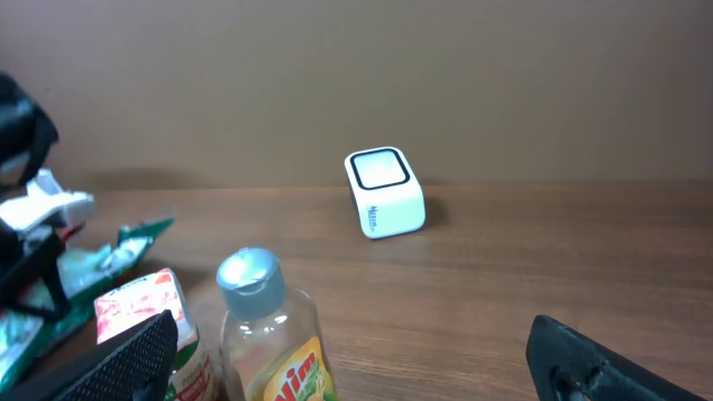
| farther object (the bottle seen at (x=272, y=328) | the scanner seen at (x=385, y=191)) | The scanner. |
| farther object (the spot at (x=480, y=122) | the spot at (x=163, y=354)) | The spot at (x=480, y=122). |
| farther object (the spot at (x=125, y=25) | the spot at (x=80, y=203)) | The spot at (x=125, y=25). |
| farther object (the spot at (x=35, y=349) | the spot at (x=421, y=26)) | The spot at (x=421, y=26). |
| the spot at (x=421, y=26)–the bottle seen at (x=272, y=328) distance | 48.4 centimeters. |
